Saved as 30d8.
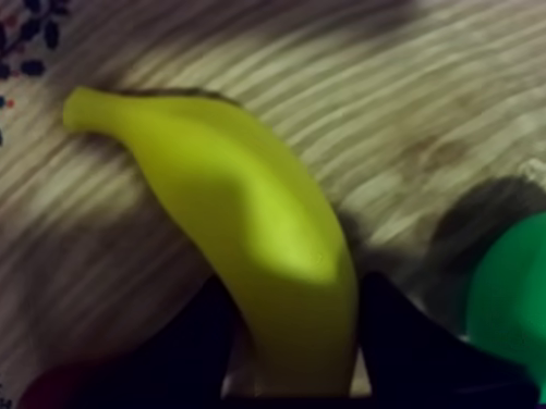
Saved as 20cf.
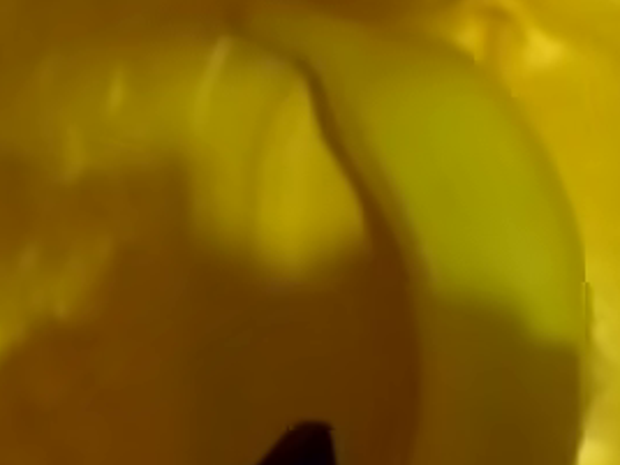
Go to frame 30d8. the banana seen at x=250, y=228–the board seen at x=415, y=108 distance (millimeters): 69
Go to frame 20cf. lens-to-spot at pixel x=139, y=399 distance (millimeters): 176
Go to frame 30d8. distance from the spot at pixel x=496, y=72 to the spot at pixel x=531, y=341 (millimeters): 89
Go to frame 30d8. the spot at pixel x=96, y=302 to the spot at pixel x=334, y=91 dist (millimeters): 104
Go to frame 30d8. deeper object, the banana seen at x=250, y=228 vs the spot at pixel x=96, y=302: spot at pixel x=96, y=302
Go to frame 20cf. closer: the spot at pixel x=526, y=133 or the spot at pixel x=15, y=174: spot at pixel x=15, y=174
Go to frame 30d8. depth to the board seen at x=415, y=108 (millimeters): 127
